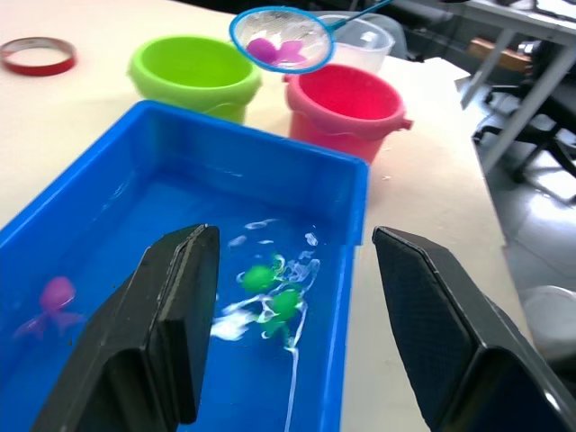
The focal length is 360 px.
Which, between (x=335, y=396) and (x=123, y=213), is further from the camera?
(x=123, y=213)

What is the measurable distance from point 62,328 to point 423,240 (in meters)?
0.20

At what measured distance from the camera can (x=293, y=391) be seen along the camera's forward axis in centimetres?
19.5

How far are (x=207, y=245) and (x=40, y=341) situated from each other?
170 millimetres

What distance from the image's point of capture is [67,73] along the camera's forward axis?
0.43 metres

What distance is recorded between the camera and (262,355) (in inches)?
8.24

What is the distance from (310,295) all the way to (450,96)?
1.673 ft

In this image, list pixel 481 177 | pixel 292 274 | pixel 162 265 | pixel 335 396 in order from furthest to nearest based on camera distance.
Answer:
pixel 481 177, pixel 292 274, pixel 335 396, pixel 162 265

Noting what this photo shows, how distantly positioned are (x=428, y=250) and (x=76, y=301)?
208mm

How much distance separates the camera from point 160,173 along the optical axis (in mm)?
302

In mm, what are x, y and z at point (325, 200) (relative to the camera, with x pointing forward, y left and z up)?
(285, -32, 14)

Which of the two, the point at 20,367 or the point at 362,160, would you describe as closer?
the point at 20,367

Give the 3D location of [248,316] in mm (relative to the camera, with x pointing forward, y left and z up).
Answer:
(222, 23, -63)

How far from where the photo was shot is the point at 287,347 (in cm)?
21.2

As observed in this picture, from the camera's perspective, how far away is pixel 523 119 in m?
1.10

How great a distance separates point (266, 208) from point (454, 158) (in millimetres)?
284

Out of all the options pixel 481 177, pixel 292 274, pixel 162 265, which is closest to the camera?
pixel 162 265

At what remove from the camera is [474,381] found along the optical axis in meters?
0.06

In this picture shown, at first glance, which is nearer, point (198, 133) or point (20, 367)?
point (20, 367)

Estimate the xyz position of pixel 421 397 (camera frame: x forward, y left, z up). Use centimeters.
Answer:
(7.1, -2.8, -3.7)

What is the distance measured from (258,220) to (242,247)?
0.03 metres

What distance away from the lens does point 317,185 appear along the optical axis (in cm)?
28.0

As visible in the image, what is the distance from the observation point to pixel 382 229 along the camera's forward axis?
0.309 ft
